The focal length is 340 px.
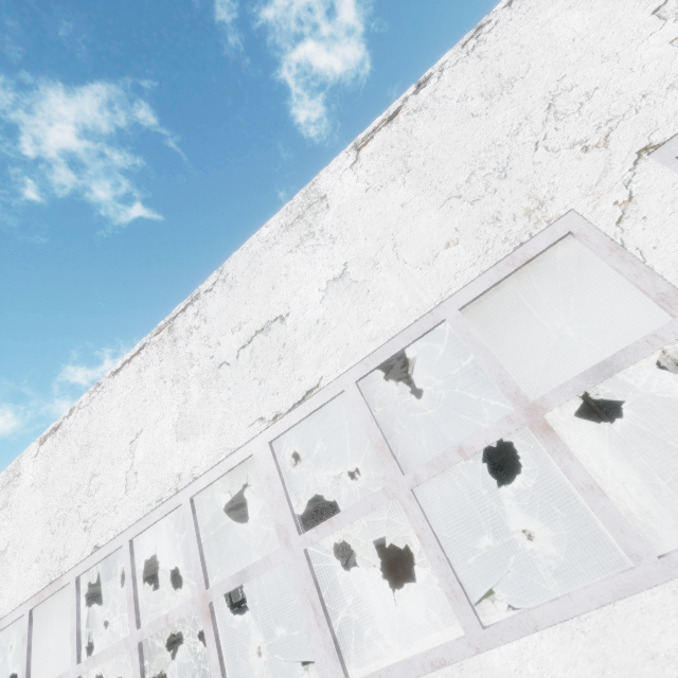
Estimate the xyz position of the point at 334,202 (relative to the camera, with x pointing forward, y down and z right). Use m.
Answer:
(4.54, -1.82, -0.06)

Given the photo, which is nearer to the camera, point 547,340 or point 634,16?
point 634,16

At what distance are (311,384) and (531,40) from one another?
4.51 metres

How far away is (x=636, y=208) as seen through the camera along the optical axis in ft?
9.12

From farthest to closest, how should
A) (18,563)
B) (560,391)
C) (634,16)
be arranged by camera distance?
(18,563) > (634,16) > (560,391)

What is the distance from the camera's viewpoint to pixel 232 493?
39.0ft

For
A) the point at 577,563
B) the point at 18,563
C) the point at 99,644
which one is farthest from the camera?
the point at 99,644

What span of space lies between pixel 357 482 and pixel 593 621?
66.5ft

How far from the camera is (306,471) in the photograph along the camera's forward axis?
1387cm

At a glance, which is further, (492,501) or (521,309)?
(492,501)

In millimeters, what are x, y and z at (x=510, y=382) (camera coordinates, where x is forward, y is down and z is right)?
(2910, 377, 1469)

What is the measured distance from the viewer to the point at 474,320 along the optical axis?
8.77m

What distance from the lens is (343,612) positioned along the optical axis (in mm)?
9227

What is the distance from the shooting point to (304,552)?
3402 mm

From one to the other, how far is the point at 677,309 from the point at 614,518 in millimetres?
1578

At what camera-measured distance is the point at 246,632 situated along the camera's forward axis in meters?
11.6

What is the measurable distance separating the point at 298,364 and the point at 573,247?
7.43 m

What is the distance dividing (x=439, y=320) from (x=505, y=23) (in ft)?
12.1

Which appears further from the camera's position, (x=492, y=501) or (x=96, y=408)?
(x=492, y=501)

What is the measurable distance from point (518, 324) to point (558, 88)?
26.5ft

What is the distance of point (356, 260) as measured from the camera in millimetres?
4074

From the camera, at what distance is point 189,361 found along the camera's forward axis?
201 inches

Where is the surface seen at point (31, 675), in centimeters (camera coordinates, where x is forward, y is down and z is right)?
(504, 500, -457)
